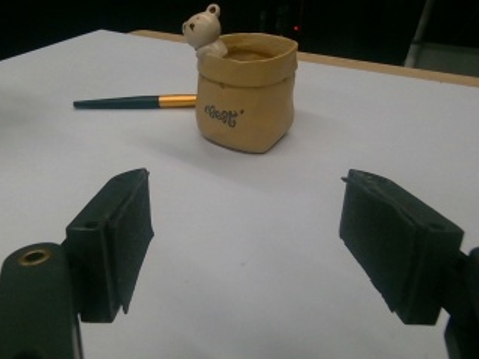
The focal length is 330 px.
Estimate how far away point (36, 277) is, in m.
0.059
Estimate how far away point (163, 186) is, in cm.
24.3
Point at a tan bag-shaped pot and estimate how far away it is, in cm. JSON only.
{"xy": [246, 80], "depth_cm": 23.0}
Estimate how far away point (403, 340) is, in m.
0.144
